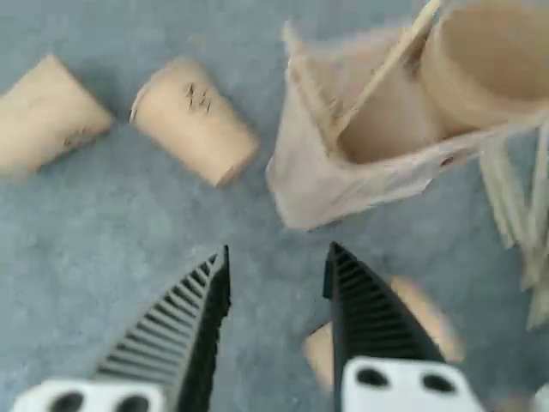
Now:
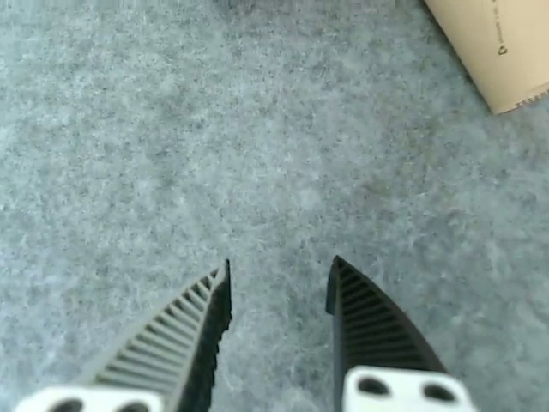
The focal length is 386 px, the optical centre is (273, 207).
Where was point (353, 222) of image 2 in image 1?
hidden
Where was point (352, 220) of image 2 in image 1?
hidden
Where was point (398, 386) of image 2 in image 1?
on the gripper
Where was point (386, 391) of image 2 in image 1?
on the gripper
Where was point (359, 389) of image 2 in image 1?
on the gripper
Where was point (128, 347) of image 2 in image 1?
on the gripper
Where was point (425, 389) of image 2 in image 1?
on the gripper
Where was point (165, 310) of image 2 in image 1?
on the gripper
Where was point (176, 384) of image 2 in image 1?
on the gripper
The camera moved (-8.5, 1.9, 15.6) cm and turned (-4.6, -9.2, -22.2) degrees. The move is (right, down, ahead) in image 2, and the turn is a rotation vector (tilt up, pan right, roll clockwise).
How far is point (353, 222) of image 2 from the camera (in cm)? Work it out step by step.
Match in image 1: hidden, so can't triangulate
Estimated depth ≈ 17.1 cm
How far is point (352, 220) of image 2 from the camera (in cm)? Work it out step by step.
Match in image 1: hidden, so can't triangulate
Estimated depth ≈ 17.1 cm
